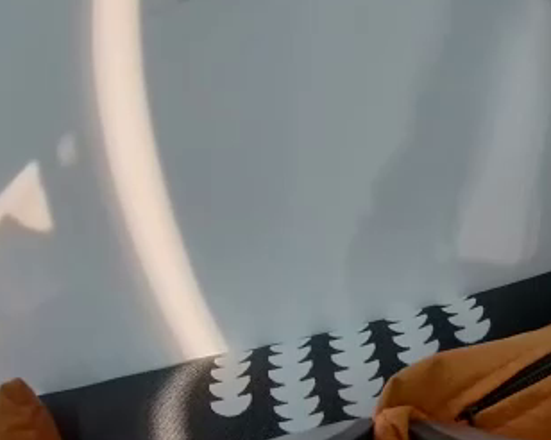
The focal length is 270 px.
Query: What's the camera depth reading for the surface at x=292, y=49, in millimetres?
Result: about 237 millimeters
Query: Looking at this photo, what's the depth of the surface at x=389, y=358, in millimetres?
Result: about 213 millimeters
Query: the depth at the surface at x=144, y=220, in millimetres?
Result: about 279 millimeters
Query: What's the depth of the surface at x=229, y=61 in this frame, in millimetres?
Result: about 246 millimeters
Query: Measure the straight-line distance from the surface at x=389, y=358 to the surface at x=247, y=292. Measure in millimetres.
Result: about 155 millimeters
Query: Give an estimate of the distance between the surface at x=144, y=220 and the surface at x=292, y=49. Measure in millimetres.
Result: about 203 millimeters
Query: Tell me if the surface at x=247, y=292 is nearer to the camera than 100 millimeters. Answer yes or no.
Result: no
Query: What's the camera depth reading for the surface at x=265, y=355, in millimetres?
Result: about 264 millimeters
